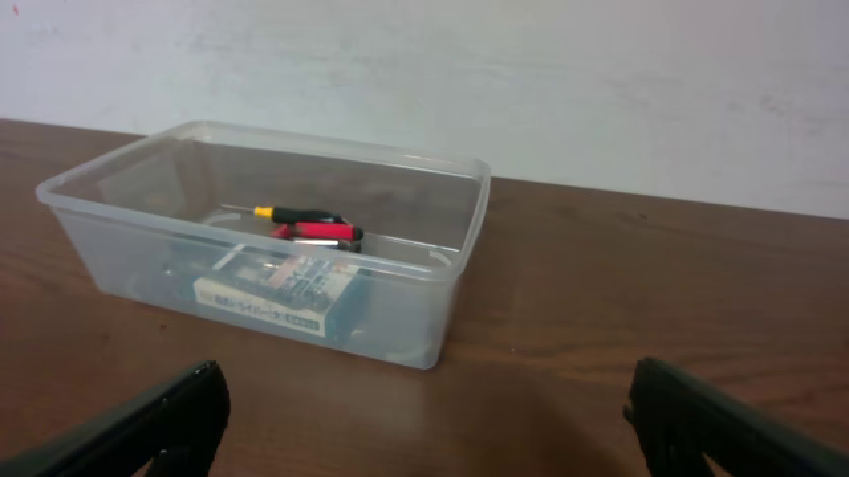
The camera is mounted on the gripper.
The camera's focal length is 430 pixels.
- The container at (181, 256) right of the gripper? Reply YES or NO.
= NO
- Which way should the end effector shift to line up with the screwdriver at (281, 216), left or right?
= left
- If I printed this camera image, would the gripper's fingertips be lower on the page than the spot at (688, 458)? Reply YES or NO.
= NO
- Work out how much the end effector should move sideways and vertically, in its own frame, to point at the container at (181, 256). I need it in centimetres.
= 16.9 left, then 6.6 down
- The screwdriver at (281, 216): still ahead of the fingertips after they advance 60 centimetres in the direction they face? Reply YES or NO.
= NO
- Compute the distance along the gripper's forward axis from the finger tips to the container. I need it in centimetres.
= 19.4
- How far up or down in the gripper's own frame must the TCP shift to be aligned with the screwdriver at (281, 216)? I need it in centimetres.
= 9.6 down
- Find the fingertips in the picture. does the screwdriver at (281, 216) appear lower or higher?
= higher
